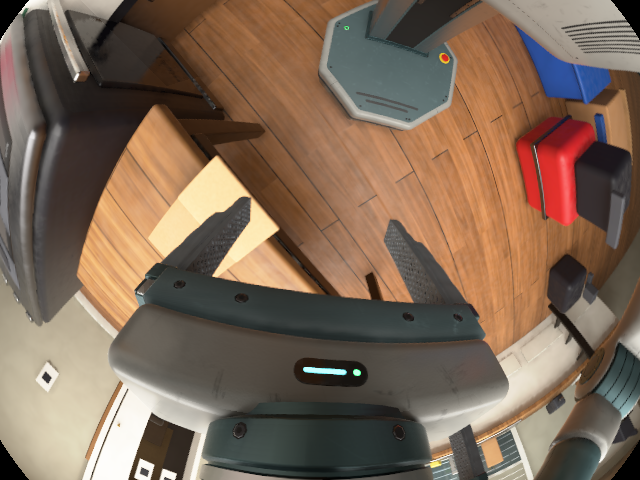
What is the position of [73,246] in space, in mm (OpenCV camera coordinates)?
(-928, 24, 491)

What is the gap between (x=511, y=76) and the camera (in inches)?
30.02

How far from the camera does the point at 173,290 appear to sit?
66 millimetres

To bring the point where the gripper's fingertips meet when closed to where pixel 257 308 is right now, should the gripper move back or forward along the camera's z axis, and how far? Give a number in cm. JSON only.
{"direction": "back", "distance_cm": 13.9}

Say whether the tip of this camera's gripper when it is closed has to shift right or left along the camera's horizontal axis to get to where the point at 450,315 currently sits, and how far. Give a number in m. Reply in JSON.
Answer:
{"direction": "right", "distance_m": 0.052}

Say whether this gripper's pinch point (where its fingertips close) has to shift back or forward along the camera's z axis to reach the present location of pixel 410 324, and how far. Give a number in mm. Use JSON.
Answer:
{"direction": "back", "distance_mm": 136}

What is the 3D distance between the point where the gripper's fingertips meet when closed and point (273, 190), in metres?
0.99

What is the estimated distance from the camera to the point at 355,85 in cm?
69.0

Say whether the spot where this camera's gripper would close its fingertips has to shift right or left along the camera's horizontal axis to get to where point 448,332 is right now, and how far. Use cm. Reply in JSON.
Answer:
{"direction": "right", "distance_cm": 4.7}

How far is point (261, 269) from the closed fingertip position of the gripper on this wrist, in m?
0.25

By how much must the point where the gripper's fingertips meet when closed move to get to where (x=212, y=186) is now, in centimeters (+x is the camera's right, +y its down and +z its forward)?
(-12.9, -4.5, 4.0)

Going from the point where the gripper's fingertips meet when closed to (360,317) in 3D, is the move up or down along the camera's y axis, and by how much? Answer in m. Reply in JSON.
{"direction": "down", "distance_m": 0.045}

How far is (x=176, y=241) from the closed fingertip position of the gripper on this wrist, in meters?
0.22

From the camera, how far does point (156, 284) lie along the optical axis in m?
0.07

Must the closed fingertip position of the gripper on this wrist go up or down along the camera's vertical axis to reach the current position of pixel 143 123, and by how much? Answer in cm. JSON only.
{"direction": "up", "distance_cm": 19.2}

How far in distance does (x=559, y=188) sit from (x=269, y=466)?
4.969 feet

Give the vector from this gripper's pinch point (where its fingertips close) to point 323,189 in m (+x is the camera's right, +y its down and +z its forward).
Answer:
(0.018, -0.238, 0.929)

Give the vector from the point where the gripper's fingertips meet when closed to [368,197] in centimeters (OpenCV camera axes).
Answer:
(25.3, -20.3, 94.7)

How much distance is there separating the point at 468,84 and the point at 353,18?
2.411 ft
